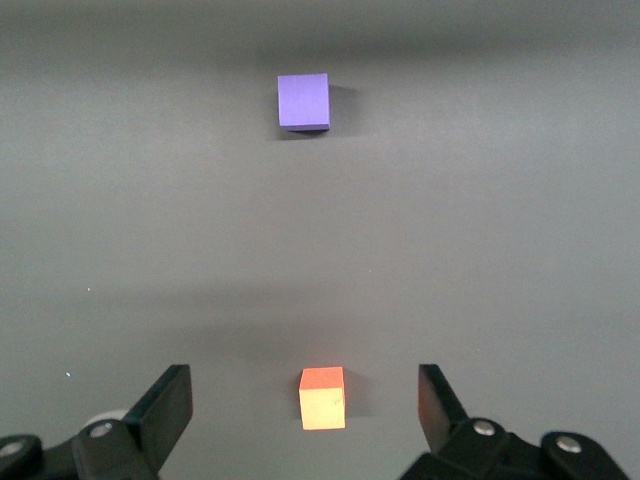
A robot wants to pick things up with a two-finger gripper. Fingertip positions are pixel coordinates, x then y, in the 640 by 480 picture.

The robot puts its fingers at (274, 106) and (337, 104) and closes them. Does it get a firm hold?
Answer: Yes

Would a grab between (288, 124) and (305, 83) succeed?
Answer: No

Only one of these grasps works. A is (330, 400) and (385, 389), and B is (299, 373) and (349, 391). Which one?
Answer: B

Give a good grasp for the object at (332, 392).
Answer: [[296, 397], [351, 393]]

